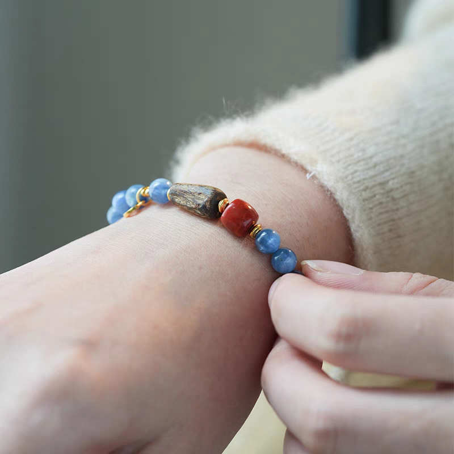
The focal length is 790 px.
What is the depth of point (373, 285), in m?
0.219
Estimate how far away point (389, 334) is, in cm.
19.3
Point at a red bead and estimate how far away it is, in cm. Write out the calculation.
Position in the image: (239, 217)
Edges: (239, 198), (239, 236)
Apparent size = 236 - 198 = 38 px
Actual size ≈ 1.1 cm
Depth = focal length · actual size / apparent size = 790 · 1.1 / 38 = 22.9 cm
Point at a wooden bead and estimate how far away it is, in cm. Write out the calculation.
Position in the image: (197, 198)
Edges: (168, 191), (218, 204)
Apparent size = √((218 - 168)² + (204 - 191)²) = 52 px
Actual size ≈ 1.6 cm
Depth = focal length · actual size / apparent size = 790 · 1.6 / 52 = 24.3 cm
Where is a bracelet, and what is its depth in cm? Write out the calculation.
Position in the image: (209, 210)
Edges: (118, 192), (295, 256)
Apparent size = √((295 - 118)² + (256 - 192)²) = 188 px
Actual size ≈ 5.6 cm
Depth = focal length · actual size / apparent size = 790 · 5.6 / 188 = 23.5 cm
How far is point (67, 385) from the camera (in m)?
0.192
